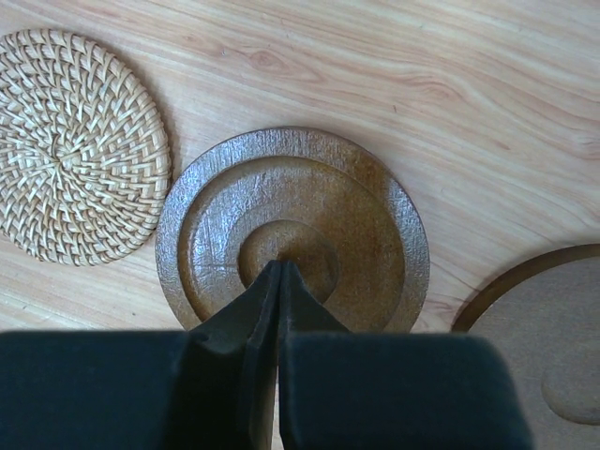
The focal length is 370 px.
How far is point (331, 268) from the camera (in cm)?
14.6
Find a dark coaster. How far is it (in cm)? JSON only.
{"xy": [375, 225], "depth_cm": 13.8}
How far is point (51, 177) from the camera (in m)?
0.15
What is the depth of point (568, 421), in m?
0.15
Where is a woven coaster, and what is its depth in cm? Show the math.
Pixel: (74, 145)
Opposite edges: (85, 38), (85, 265)
Apparent span = 265 - 38 = 227 px
True span ≈ 9.3 cm
Distance from the camera = focal length × true span / apparent span = 370 × 9.3 / 227 = 15.2 cm
